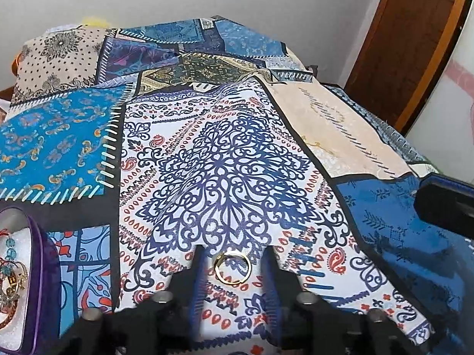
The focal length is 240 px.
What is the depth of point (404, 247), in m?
0.125
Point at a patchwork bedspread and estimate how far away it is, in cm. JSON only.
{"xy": [144, 144], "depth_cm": 21.2}
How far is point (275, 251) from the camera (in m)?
0.124
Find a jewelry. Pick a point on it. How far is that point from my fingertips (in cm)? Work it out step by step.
Where the fingertips would meet: pixel (235, 256), depth ≈ 13.1 cm
Jewelry: pixel (223, 256), depth ≈ 11.8 cm
Forward = object depth - fingertip depth = 11.8 - 13.1 = -1.3 cm
Right of the fingertips ≈ -0.6 cm
Down from the fingertips ≈ -0.3 cm
Total distance = √(forward² + right² + down²) = √((-1.3)² + (-0.6)² + (-0.3)²) = 1.5 cm
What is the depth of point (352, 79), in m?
1.785
